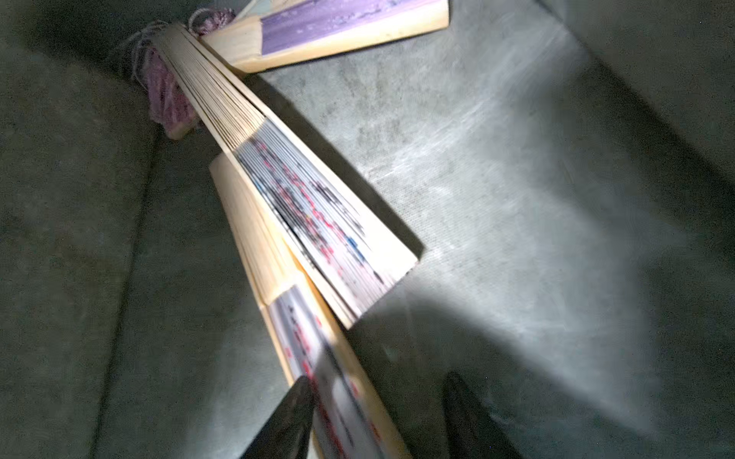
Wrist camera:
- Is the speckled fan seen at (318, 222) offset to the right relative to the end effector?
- no
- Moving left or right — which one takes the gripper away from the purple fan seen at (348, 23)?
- right
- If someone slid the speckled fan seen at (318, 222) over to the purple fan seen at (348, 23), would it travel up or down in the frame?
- up
